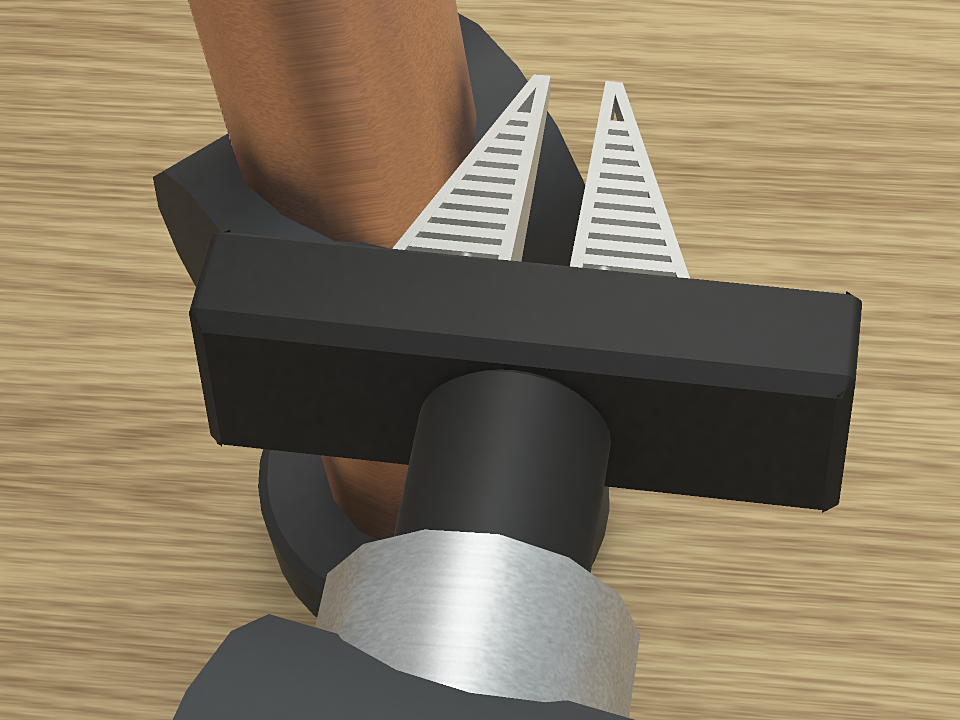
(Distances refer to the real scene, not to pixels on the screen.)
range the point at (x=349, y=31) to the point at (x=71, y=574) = 34.8 centimeters
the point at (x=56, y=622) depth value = 98.6 centimeters
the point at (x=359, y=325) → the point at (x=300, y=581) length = 34.0 centimeters
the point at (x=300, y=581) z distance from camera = 95.4 centimeters
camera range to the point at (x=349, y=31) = 71.8 centimeters
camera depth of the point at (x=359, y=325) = 62.8 centimeters
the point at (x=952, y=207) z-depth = 105.0 centimeters
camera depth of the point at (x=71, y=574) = 99.7 centimeters
